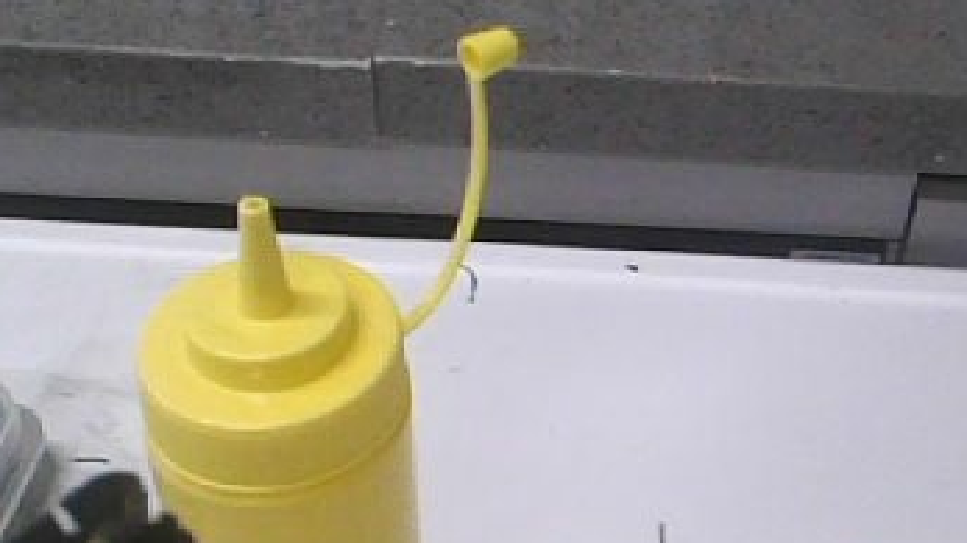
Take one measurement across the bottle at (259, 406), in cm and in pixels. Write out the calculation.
Actual size ≈ 6.2 cm
Opposite edges: (143, 391), (411, 427)
Apparent size = sqrt((411 - 143)^2 + (427 - 391)^2) = 270 px
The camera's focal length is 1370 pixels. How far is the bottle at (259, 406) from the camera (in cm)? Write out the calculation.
Distance = focal length * actual size / apparent size = 1370 * 6.2 / 270 = 31.5 cm
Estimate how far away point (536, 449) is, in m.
0.51
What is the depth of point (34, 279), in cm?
57.3
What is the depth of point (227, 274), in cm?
32.0
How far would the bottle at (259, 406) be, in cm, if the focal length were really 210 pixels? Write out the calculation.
Distance = focal length * actual size / apparent size = 210 * 6.2 / 270 = 4.8 cm
